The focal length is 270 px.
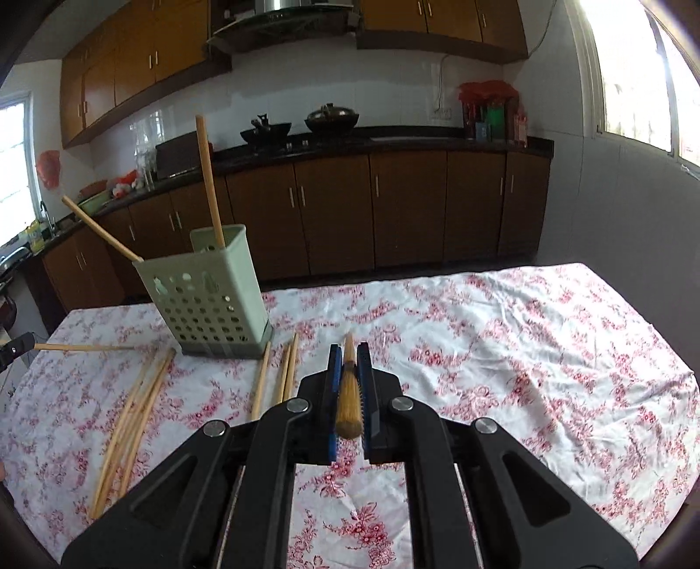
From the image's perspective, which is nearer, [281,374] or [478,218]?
[281,374]

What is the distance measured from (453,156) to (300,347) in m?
1.342

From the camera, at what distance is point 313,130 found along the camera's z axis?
1384 millimetres

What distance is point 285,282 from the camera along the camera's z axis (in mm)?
1624

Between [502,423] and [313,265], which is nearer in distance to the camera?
[502,423]

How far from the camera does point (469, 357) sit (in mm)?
275

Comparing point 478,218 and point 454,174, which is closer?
point 454,174

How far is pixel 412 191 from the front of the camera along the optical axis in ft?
4.422

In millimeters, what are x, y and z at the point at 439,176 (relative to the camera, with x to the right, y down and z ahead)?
(478, -573, 1303)

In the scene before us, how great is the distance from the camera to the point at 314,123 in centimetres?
132.3

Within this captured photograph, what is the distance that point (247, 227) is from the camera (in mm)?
1404

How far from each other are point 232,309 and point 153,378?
0.518 feet

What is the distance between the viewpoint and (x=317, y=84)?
1466 mm

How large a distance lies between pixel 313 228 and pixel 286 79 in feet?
3.709

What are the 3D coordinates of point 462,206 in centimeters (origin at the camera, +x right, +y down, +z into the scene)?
(63.9, -43.9, 139.6)

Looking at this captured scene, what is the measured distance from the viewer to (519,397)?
0.215m

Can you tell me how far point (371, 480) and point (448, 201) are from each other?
57.25 inches
